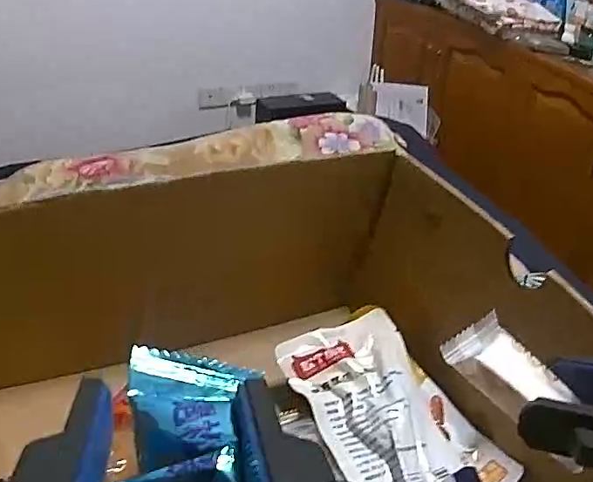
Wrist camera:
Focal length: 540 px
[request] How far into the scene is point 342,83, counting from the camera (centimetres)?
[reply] Roughly 225.6 centimetres.
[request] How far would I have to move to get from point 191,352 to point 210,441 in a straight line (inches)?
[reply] I get 8.7 inches.
